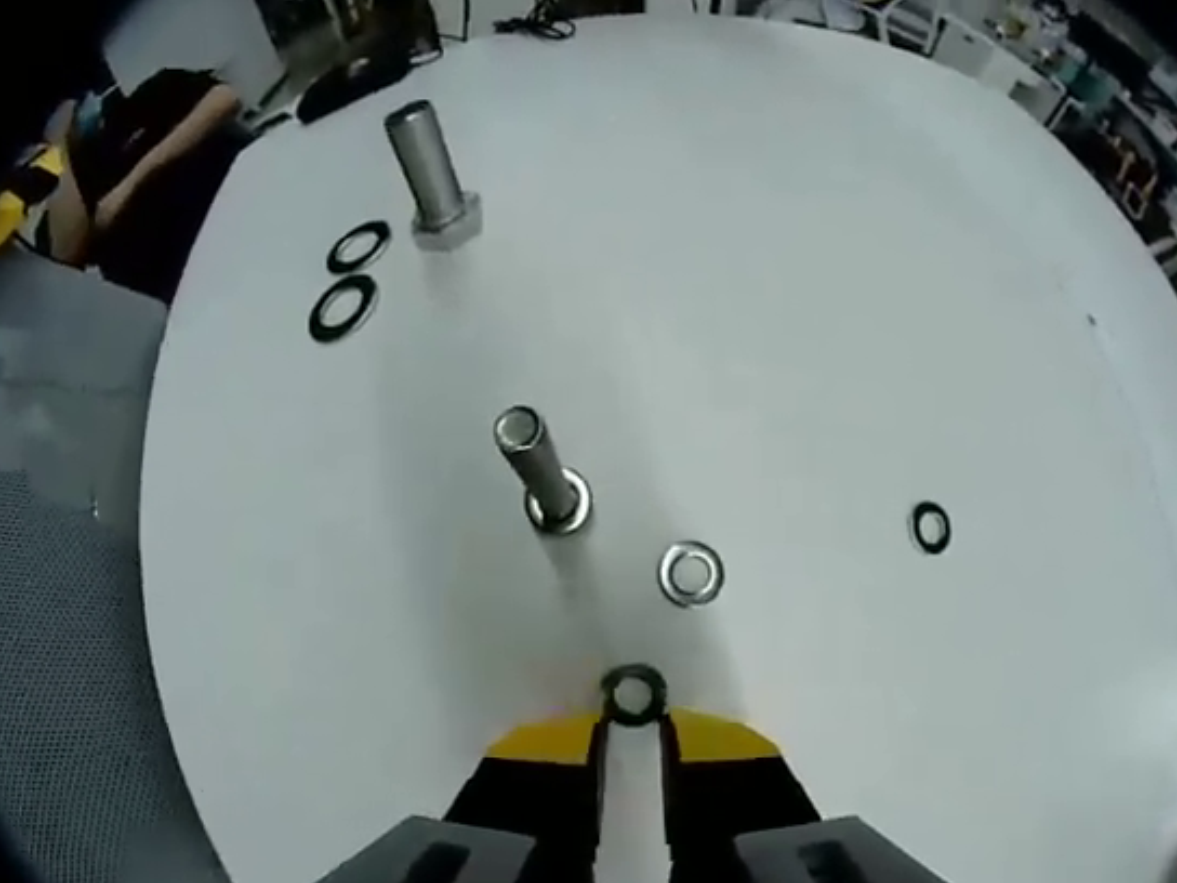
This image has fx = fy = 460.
Which side edge, right or left, could the black washer at pixel (x=325, y=332) reach only after the longer sideways trip?
(1) left (2) right
Answer: 2
Rotating the picture 90 degrees counterclockwise, which would sit farther left, the black washer at pixel (x=325, y=332) or the silver washer at pixel (x=691, y=552)?
(1) the black washer (2) the silver washer
Answer: 1
From the viewpoint of someone standing in front of the camera but facing away from the lens, on which side, left or right, does the silver washer at pixel (x=691, y=552) sit relative to the black washer at pixel (x=325, y=332)?
(1) left (2) right
Answer: 2
